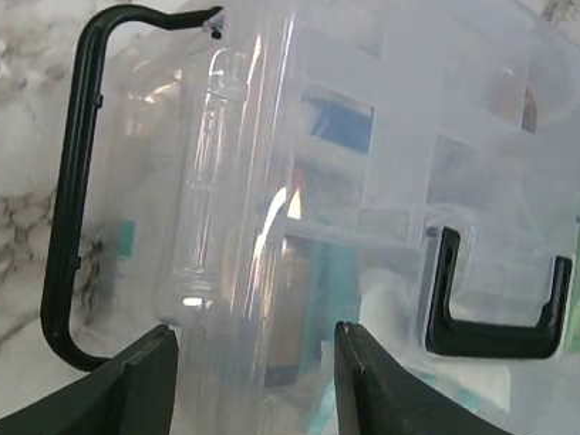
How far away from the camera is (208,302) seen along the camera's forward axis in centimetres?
12.9

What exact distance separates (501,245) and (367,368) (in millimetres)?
106

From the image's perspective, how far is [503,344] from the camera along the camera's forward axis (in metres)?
0.191

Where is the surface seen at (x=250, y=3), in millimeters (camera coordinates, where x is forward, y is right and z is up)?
(136, -9, 50)

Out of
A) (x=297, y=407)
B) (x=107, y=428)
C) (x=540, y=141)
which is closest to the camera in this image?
(x=107, y=428)

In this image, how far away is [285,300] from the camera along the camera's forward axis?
0.441 feet

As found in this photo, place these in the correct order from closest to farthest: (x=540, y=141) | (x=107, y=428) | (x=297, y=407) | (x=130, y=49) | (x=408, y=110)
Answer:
(x=107, y=428) → (x=297, y=407) → (x=408, y=110) → (x=540, y=141) → (x=130, y=49)

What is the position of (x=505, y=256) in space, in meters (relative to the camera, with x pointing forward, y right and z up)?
(0.195, 0.075, -0.014)

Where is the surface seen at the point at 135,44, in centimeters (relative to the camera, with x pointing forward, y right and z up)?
(24.6, -6.7, 7.4)

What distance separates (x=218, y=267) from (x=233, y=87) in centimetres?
4.3

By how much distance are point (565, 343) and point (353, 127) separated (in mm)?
140

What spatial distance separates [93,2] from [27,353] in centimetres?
14.9

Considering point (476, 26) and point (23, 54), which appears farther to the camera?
point (23, 54)

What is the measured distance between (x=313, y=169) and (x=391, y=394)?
0.212 feet

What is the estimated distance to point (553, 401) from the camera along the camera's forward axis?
21.5 centimetres

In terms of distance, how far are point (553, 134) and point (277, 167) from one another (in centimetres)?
12.8

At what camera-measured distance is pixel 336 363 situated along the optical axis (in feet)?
0.437

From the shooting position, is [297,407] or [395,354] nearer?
[297,407]

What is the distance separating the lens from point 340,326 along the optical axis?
138mm

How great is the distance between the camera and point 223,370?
127 mm

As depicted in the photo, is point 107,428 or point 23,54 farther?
point 23,54

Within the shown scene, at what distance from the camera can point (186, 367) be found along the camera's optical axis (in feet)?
0.429

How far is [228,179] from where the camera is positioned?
0.431 feet
